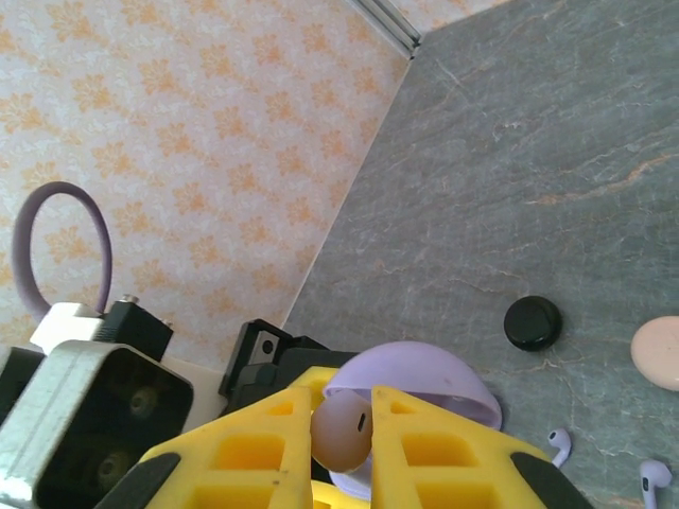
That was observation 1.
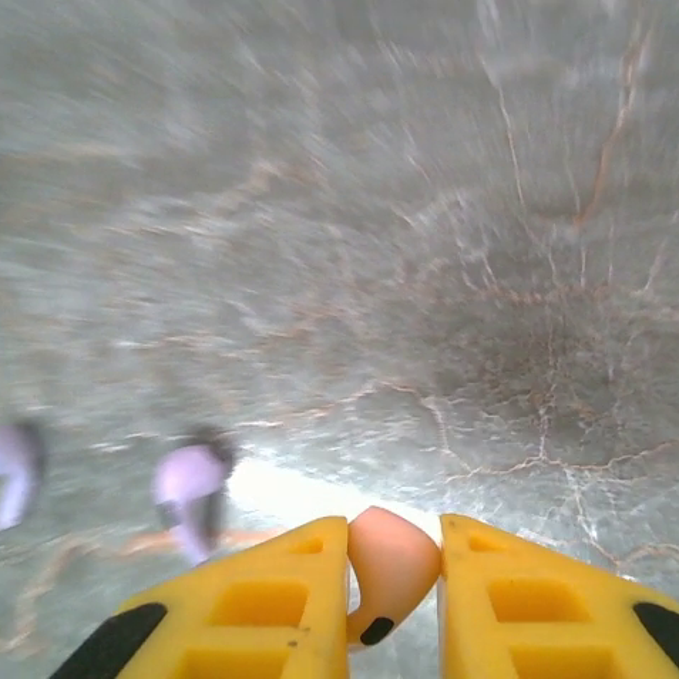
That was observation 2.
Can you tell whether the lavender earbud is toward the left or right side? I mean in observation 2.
Left

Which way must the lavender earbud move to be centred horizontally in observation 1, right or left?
Left

